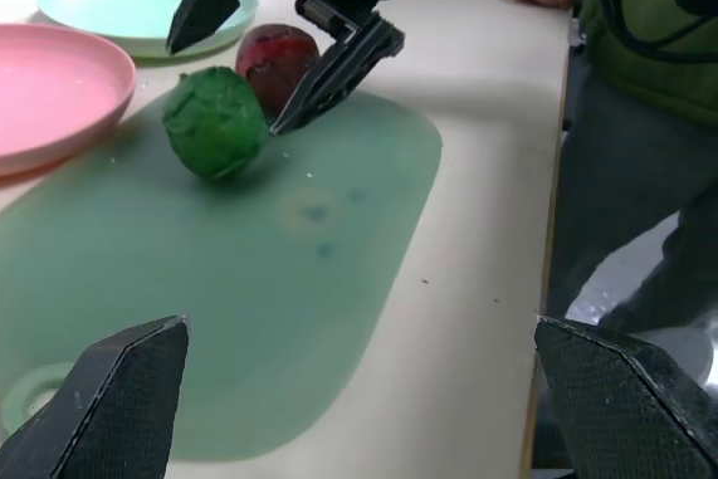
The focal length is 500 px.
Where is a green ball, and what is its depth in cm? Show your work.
Position in the image: (213, 118)
Endpoints: (192, 74), (236, 171)
Size in the image = √((236 − 192)² + (171 − 74)²) = 107 px
Physical size ≈ 5.4 cm
Distance = focal length × physical size / size in the image = 500 × 5.4 / 107 = 25.2 cm
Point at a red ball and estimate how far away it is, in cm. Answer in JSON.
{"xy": [278, 54], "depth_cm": 31.1}
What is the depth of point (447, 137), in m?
0.350
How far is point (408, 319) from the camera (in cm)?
23.4
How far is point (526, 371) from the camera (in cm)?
21.8
